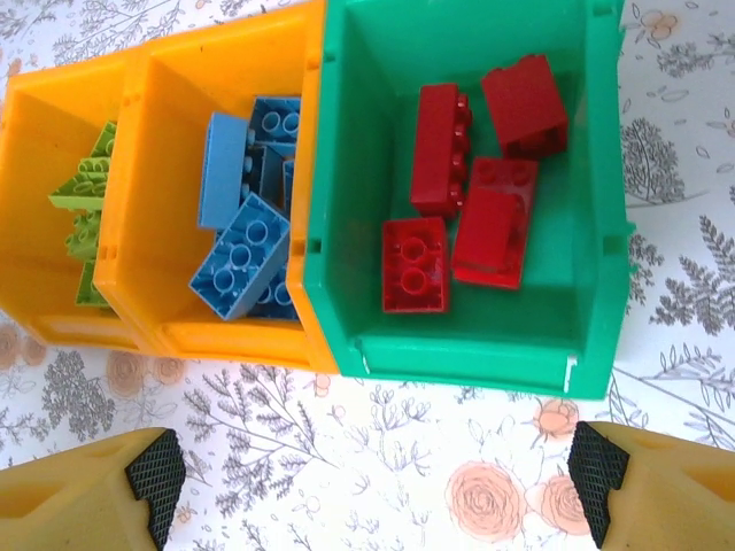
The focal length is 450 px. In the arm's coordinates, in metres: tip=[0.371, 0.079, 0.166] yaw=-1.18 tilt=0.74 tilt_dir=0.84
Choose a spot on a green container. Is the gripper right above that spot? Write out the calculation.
Green container: pixel (394, 45)
Where the gripper would land: (483, 400)
Error right in the picture ≈ -0.023 m
Error up in the picture ≈ 0.177 m
Picture right, in the arm's axes = (cos(yaw), sin(yaw)) = (cos(-1.18), sin(-1.18)) = (0.381, -0.925)
Picture up, in the arm's axes = (-sin(yaw), cos(yaw)) = (0.925, 0.381)
Move = error right × picture right + error up × picture up = -0.023 × (0.381, -0.925) + 0.177 × (0.925, 0.381) = (0.155, 0.089) m
Goal = tip + move = (0.371, 0.079) + (0.155, 0.089) = (0.526, 0.168) m
Distance to move = √(0.155² + 0.089²) = 0.179 m
Lined up (within 0.02 m)? 0.179 ≥ 0.02, so no
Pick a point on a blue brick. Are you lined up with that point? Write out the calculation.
Blue brick: pixel (248, 255)
Where the gripper would land: (483, 400)
Error right in the picture ≈ -0.114 m
Error up in the picture ≈ 0.080 m
Picture right, in the arm's axes = (cos(yaw), sin(yaw)) = (cos(-1.18), sin(-1.18)) = (0.381, -0.925)
Picture up, in the arm's axes = (-sin(yaw), cos(yaw)) = (0.925, 0.381)
Move = error right × picture right + error up × picture up = -0.114 × (0.381, -0.925) + 0.080 × (0.925, 0.381) = (0.031, 0.136) m
Goal = tip + move = (0.371, 0.079) + (0.031, 0.136) = (0.402, 0.215) m
Distance to move = √(0.031² + 0.136²) = 0.139 m
Lined up (within 0.02 m)? 0.139 ≥ 0.02, so no
